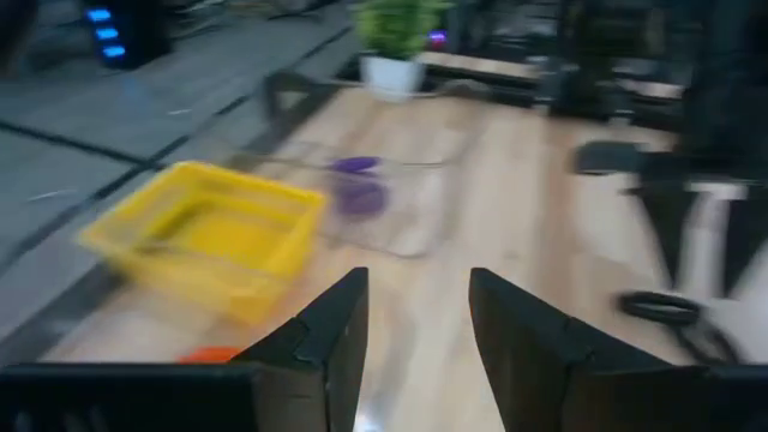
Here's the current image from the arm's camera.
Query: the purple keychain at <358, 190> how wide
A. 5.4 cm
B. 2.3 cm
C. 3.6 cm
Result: A
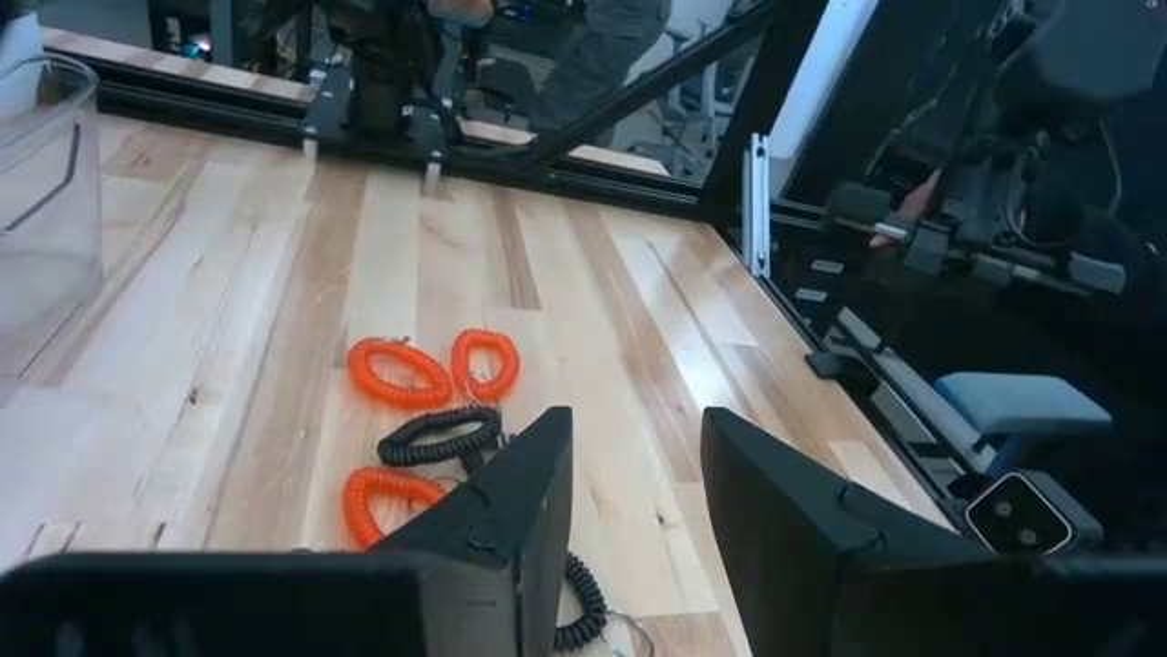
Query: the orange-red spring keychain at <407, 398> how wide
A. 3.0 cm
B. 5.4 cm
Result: B
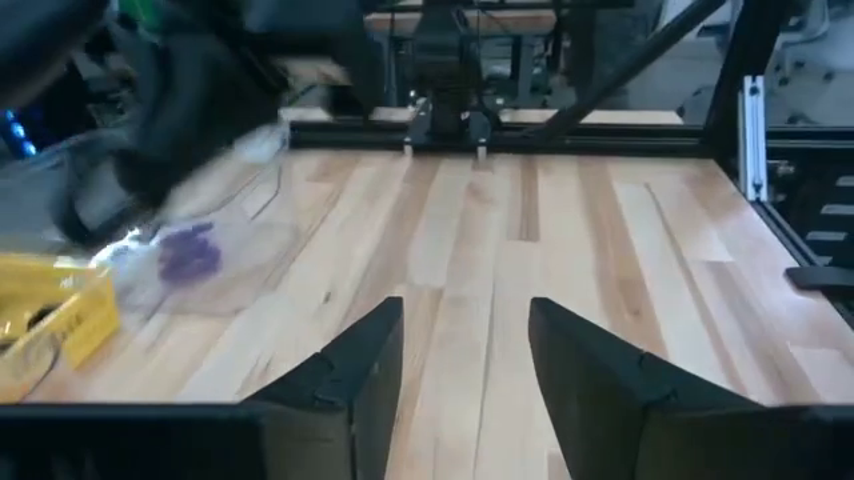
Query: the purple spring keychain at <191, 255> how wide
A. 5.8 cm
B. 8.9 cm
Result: A
